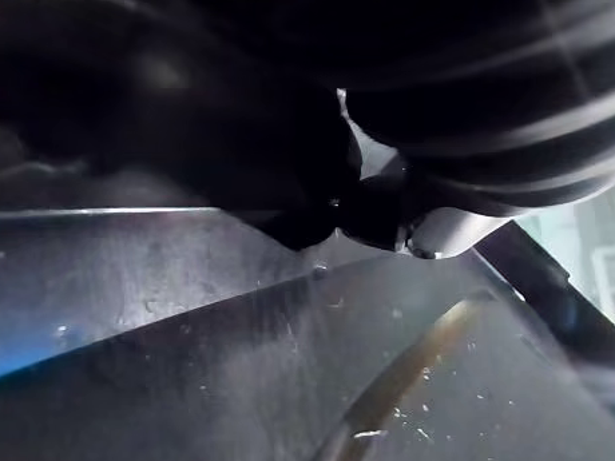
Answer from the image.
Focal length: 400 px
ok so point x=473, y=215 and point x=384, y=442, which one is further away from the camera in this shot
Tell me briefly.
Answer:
point x=384, y=442
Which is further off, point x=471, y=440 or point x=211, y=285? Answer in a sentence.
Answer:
It would be point x=471, y=440.
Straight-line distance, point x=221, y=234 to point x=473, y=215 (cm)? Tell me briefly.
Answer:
Looks like 5.9 cm.
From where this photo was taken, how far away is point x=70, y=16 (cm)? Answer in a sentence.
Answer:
I'd estimate 6.9 cm.
